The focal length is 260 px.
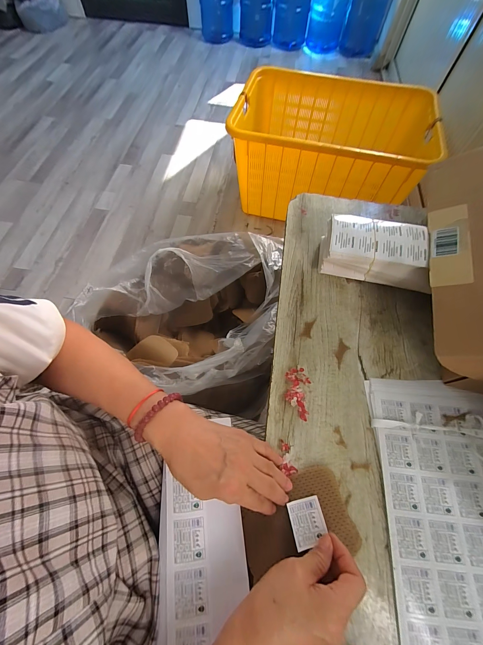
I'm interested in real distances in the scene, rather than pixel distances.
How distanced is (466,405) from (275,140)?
3.140 ft

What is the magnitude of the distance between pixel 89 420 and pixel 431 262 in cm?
52.4

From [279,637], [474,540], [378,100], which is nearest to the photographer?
[279,637]

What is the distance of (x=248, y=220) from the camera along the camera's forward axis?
50.91 inches

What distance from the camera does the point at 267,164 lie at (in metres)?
1.03

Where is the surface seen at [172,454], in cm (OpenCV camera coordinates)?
(-7.0, 13.5, 26.6)

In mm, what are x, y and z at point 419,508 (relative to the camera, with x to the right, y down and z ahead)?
(216, 225, 314)

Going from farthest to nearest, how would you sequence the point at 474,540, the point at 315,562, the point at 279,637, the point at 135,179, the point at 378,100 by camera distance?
the point at 135,179
the point at 378,100
the point at 474,540
the point at 315,562
the point at 279,637

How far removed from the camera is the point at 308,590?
0.23m

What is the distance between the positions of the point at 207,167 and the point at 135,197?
41.9 cm

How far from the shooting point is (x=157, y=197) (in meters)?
1.37

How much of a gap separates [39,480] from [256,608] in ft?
0.71

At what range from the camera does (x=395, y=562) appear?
291 millimetres

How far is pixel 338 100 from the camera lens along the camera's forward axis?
3.978 ft

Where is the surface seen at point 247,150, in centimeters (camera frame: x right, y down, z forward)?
(2.2, -65.9, 99.3)

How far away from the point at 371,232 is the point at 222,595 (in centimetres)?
48.6

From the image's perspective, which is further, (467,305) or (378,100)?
(378,100)

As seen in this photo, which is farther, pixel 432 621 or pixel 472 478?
pixel 472 478

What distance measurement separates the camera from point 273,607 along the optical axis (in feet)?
0.74

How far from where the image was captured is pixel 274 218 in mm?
1286

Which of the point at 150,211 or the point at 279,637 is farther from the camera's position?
the point at 150,211

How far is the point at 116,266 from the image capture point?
646 millimetres

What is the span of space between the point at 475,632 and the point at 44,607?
41.0 centimetres
